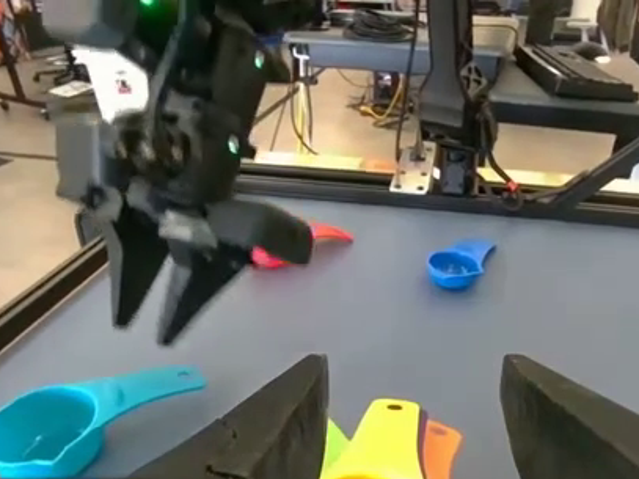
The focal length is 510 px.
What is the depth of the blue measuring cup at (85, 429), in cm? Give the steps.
Physical size ≈ 5.1 cm
Edges: (78, 383), (91, 462)
Size in pixels = √((91 − 78)² + (462 − 383)²) = 80 px
Depth = focal length × physical size ÷ size in pixels = 510 × 5.1 ÷ 80 = 32.5 cm
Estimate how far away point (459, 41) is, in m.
0.543
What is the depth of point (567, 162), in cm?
263.7
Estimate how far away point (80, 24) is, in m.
0.247
